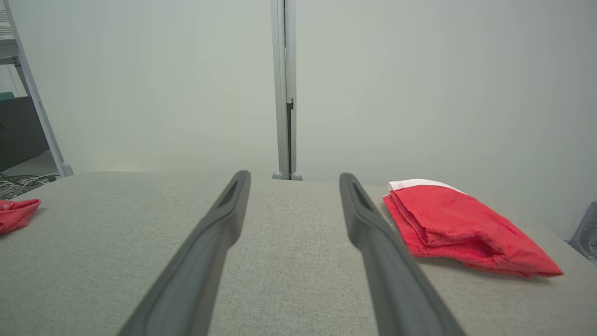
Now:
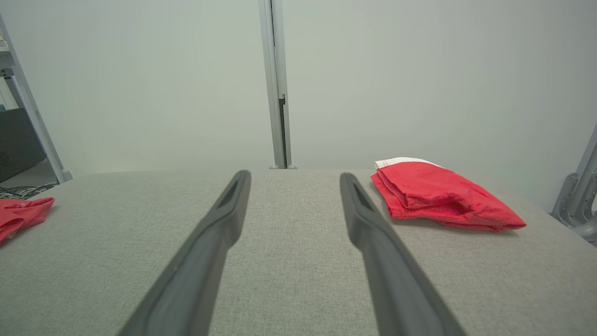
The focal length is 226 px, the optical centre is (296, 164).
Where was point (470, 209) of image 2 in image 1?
[500, 252]
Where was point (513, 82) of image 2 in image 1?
[540, 99]
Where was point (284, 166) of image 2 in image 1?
[289, 173]
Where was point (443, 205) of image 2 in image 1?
[468, 243]
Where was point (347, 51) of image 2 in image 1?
[362, 57]
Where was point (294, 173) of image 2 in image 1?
[298, 184]
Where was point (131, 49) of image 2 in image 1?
[136, 43]
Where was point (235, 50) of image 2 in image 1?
[243, 50]
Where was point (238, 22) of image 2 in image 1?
[248, 21]
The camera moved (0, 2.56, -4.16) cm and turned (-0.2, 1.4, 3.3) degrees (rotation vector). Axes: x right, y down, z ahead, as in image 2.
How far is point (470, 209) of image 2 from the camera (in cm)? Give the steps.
In image 1: (500, 252)
Lens distortion: too large to triangulate
Estimated depth ≈ 29.2 cm
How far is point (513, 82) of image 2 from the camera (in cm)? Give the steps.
In image 1: (540, 99)
Lens distortion: too large to triangulate
Estimated depth ≈ 66.3 cm
